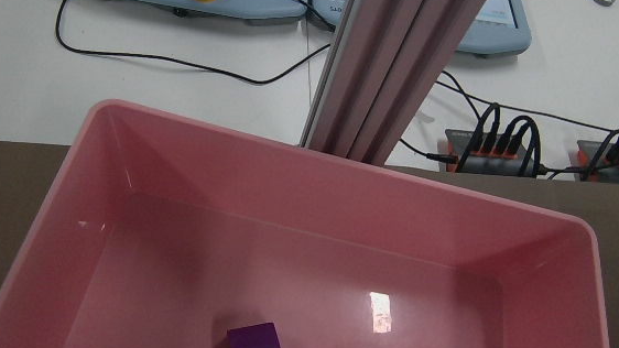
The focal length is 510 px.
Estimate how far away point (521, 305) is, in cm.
37.8
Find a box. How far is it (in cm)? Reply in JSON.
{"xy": [180, 231], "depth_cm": 37.7}
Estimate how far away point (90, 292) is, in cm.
34.4
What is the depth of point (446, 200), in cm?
33.3
